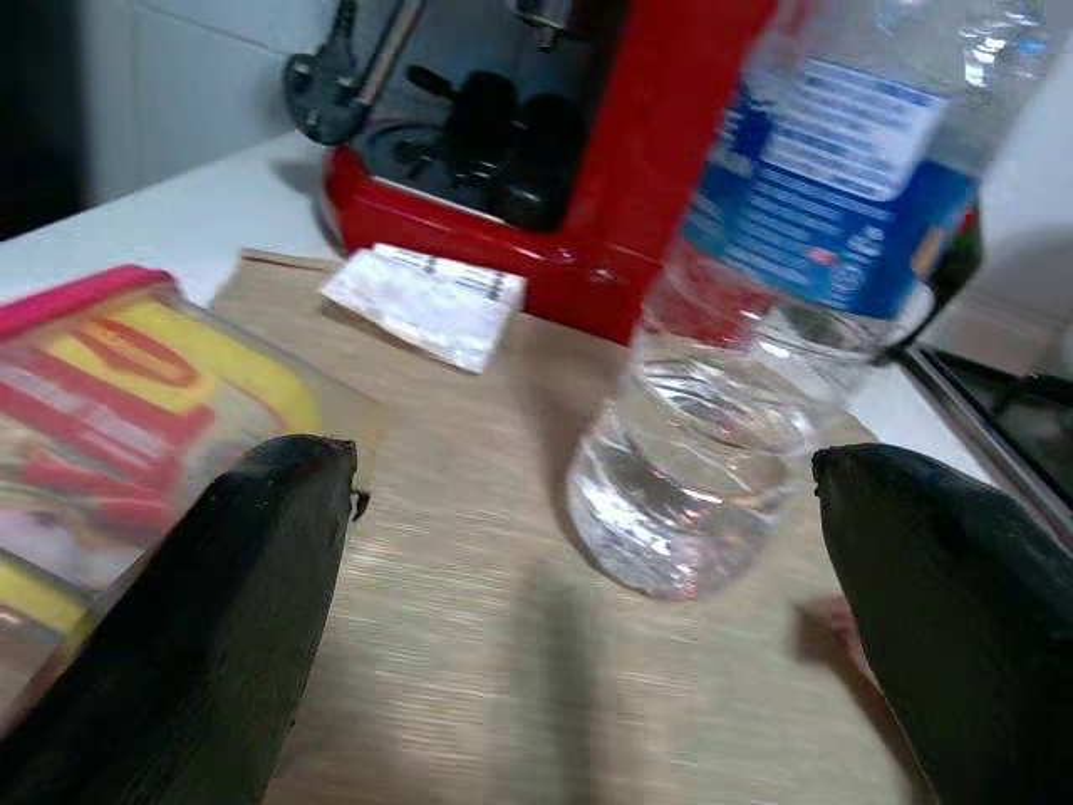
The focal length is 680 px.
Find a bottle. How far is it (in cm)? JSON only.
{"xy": [865, 124], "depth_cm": 13.7}
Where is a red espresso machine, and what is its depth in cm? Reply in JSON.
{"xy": [590, 269], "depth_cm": 34.1}
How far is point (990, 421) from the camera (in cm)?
43.5
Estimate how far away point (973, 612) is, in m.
0.07
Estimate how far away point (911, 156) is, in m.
0.14
